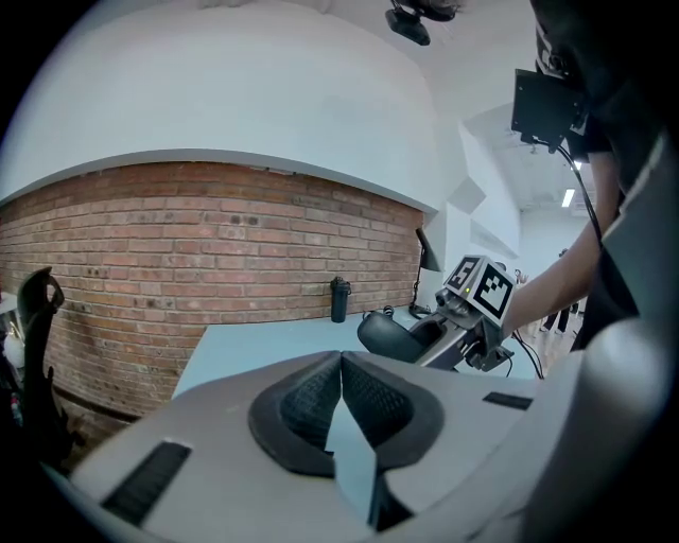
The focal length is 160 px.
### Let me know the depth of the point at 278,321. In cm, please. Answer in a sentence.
The point at 278,321 sits 69.5 cm from the camera.

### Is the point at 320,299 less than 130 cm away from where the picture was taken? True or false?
True.

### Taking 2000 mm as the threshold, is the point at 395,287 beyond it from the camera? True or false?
False.

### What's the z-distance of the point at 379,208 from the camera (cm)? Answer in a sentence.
The point at 379,208 has a depth from the camera of 88.3 cm.

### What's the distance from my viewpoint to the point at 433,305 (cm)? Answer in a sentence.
The camera is separated from the point at 433,305 by 99.4 cm.

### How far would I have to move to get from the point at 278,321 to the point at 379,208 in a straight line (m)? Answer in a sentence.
The straight-line distance between the point at 278,321 and the point at 379,208 is 0.816 m.

